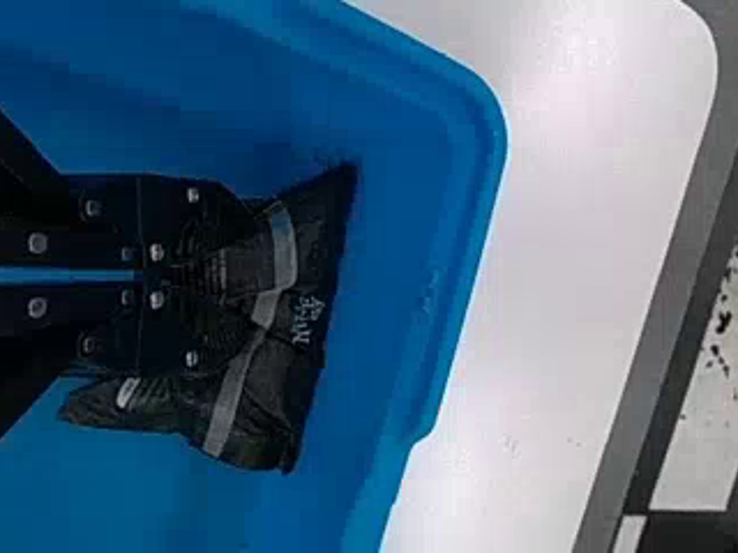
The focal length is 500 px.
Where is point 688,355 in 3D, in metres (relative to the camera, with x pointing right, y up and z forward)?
(0.906, -0.227, 1.337)

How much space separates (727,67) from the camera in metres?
1.21

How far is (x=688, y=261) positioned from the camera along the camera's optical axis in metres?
1.28

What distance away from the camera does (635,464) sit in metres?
1.34

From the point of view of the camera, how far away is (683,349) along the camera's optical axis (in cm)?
132.9

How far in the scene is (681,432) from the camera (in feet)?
4.53

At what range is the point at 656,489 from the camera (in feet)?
4.55

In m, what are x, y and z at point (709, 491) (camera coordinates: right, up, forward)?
(1.071, -0.682, 1.475)

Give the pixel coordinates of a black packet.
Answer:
[280, 381]

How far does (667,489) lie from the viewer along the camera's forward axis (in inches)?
55.23

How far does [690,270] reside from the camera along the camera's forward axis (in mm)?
1292
